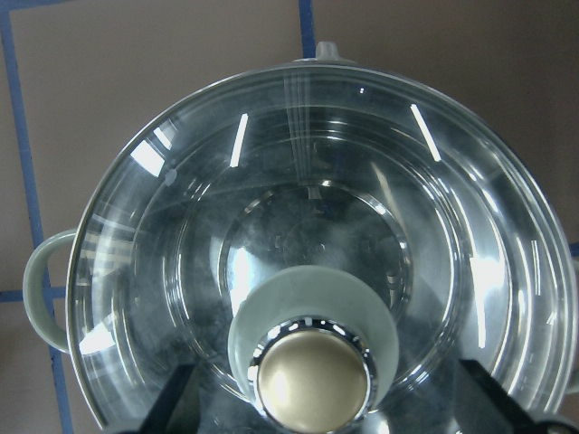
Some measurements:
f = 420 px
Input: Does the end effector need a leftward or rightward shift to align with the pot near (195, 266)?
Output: left
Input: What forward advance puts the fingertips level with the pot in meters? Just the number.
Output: 0.111
